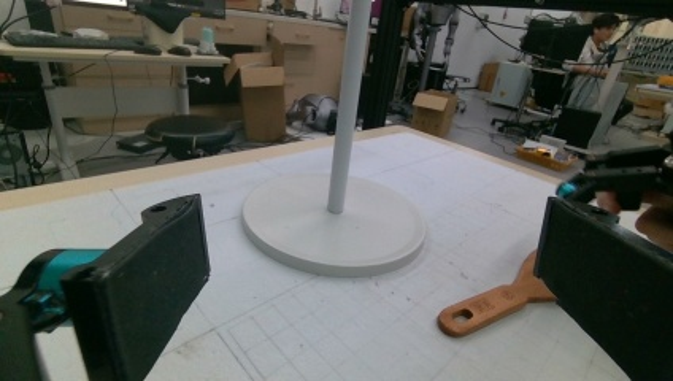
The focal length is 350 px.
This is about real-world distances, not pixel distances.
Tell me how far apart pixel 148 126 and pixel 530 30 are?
3.639m

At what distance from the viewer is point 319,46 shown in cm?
302.5

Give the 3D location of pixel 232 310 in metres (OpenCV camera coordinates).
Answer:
(-0.080, 0.092, 0.264)

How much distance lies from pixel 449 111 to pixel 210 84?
2022mm

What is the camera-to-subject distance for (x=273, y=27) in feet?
8.748

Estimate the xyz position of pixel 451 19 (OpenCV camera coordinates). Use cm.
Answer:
(117.2, -174.7, 350.1)

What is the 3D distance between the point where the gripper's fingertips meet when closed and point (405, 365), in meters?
0.174

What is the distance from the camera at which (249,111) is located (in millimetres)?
2351

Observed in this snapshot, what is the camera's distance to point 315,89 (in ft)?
10.337

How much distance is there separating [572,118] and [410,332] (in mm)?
3669

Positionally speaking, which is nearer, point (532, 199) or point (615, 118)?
point (532, 199)

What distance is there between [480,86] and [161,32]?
3.985 metres

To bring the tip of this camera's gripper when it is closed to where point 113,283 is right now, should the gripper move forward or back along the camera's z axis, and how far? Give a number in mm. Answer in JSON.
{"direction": "back", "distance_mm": 61}

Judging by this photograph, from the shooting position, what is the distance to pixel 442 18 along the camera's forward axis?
3.356 m

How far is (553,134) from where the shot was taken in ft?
10.781

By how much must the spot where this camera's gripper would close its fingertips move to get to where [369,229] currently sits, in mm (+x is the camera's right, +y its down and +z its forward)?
(25, 35, 263)

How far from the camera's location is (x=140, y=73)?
194.8cm

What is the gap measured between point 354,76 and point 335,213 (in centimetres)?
15.2

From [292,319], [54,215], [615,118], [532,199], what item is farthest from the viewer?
[615,118]

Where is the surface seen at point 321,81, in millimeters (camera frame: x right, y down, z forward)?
(-142, -1005, 3176)

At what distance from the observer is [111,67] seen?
1.863m

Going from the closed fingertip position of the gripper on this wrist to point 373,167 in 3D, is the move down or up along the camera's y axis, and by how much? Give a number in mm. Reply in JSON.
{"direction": "up", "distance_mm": 46}

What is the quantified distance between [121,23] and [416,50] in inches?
102.85

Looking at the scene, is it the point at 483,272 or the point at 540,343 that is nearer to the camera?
the point at 540,343

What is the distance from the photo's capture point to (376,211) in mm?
412

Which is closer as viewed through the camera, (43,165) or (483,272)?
(483,272)

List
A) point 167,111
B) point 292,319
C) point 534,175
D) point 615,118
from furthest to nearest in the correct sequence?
point 615,118
point 167,111
point 534,175
point 292,319
